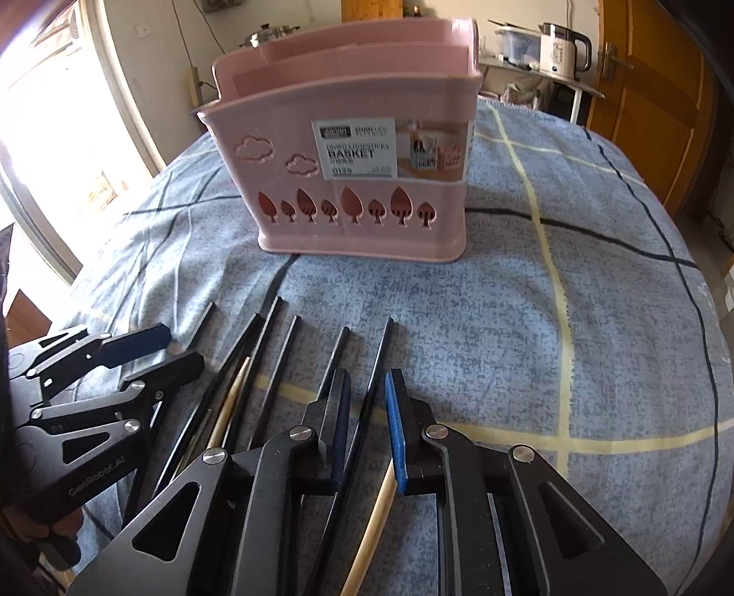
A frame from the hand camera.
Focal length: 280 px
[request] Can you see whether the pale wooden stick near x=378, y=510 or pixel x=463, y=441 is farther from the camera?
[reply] the pale wooden stick near x=378, y=510
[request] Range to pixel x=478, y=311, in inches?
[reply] 5.6 in
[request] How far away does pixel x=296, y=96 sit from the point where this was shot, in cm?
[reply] 9.6 cm
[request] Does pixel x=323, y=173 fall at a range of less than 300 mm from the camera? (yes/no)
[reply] yes
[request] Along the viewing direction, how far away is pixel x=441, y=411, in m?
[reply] 0.117 m
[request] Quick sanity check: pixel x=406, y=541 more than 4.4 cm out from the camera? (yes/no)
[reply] yes
